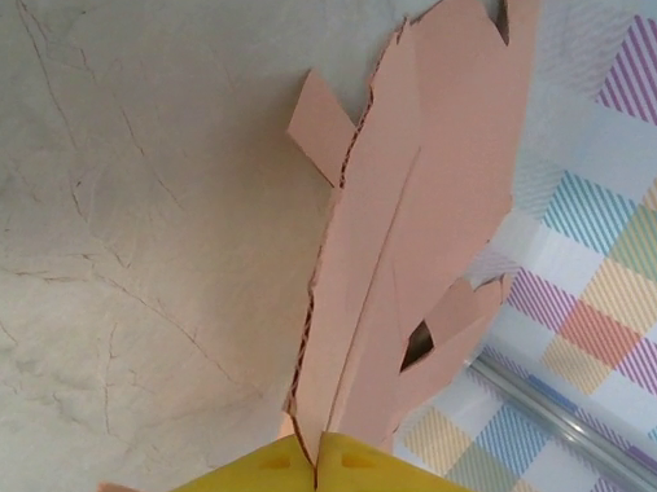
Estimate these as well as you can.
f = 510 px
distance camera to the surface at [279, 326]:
26.5 cm.
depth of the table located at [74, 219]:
14.0 cm.
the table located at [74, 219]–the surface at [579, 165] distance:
57.1 cm.
